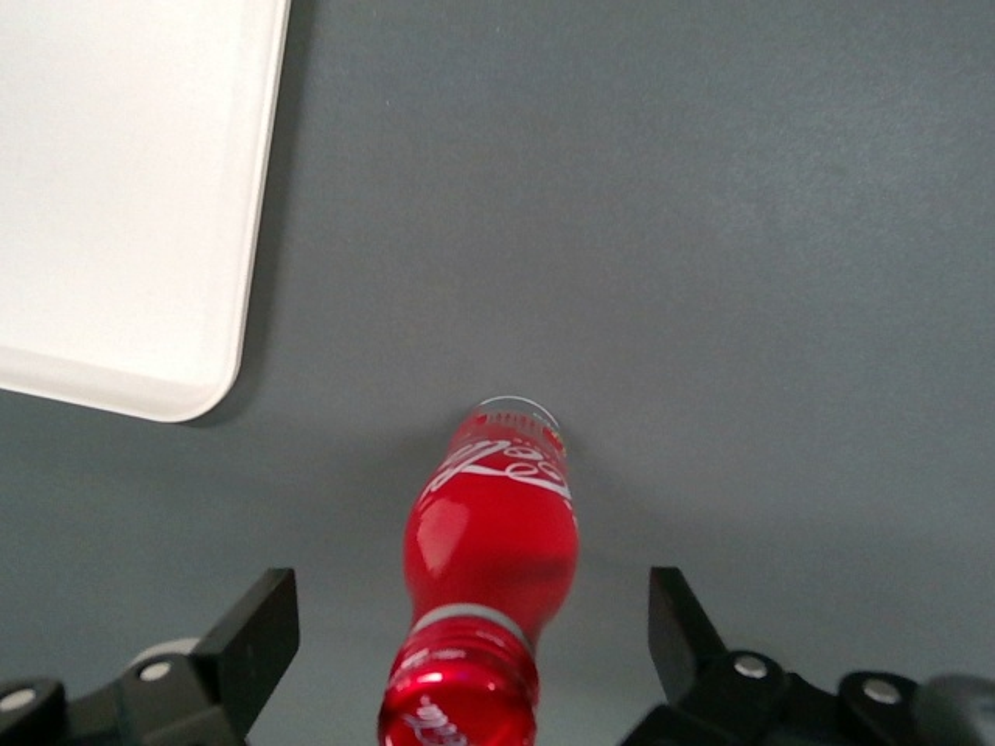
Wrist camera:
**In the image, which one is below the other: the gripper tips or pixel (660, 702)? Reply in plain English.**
Pixel (660, 702) appears below the gripper tips in the image.

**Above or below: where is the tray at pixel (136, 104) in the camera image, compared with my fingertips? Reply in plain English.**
In the camera image, the tray at pixel (136, 104) is above the fingertips.

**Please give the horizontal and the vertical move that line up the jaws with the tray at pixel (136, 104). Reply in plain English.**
15.6 centimetres left and 15.8 centimetres up to line up with the tray.

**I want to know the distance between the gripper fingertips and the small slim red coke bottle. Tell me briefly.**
About 1.5 centimetres.

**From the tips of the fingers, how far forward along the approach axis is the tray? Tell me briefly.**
Approx. 13.1 centimetres.

